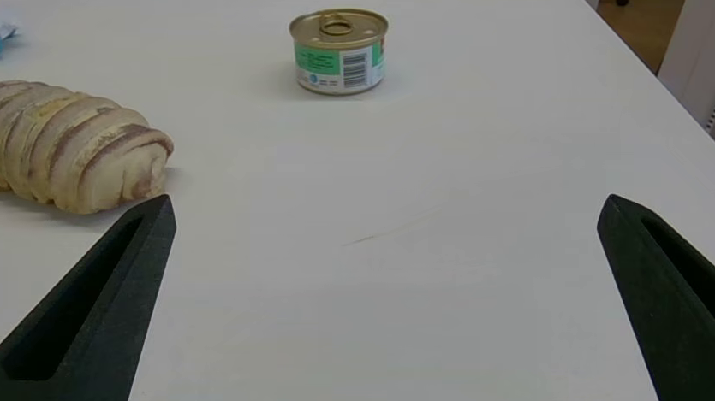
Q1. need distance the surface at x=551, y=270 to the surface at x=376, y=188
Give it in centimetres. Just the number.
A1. 11.0

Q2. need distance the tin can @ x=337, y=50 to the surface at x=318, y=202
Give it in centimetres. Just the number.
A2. 11.7

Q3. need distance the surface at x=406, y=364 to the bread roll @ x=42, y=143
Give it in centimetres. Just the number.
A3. 22.4

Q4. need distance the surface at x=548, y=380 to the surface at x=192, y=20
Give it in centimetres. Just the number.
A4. 44.0

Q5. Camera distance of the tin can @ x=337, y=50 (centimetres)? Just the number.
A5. 38.3

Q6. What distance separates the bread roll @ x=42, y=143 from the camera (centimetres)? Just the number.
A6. 29.2

